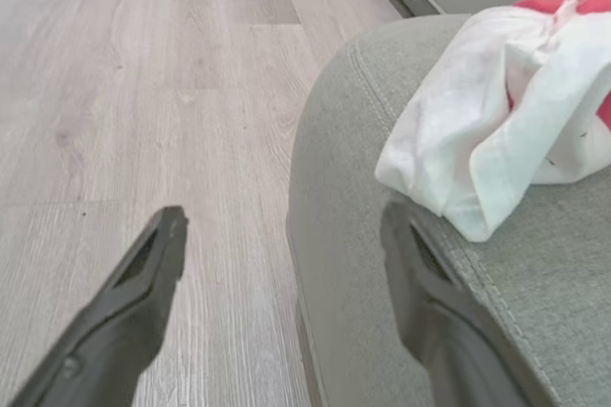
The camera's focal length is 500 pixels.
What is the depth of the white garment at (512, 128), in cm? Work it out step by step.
Actual size ≈ 10.7 cm
Opposite edges: (451, 222), (588, 14)
Apparent size = √((588 - 451)² + (222 - 14)²) = 249 px
Depth = focal length · actual size / apparent size = 500 · 10.7 / 249 = 21.5 cm
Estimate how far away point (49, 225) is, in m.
0.69
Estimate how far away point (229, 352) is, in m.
0.56
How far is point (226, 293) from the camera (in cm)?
61.7
